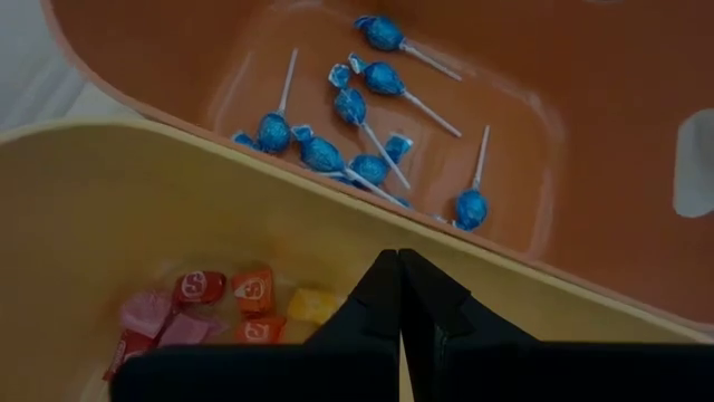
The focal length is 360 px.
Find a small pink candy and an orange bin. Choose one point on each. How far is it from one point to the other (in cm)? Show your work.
Small pink candy: pixel (147, 307), depth ≈ 18.6 cm
Orange bin: pixel (586, 84), depth ≈ 25.3 cm
Offset in the image plane ≈ 30.4 cm
Depth offset = 25.3 - 18.6 = 6.7 cm
Straight-line distance = √(offset in the image plane² + depth offset²) = √(30.4² + 6.7²) = 31.1 cm
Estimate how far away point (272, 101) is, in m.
0.239
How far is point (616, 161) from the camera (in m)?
0.225
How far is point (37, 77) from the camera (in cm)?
21.1
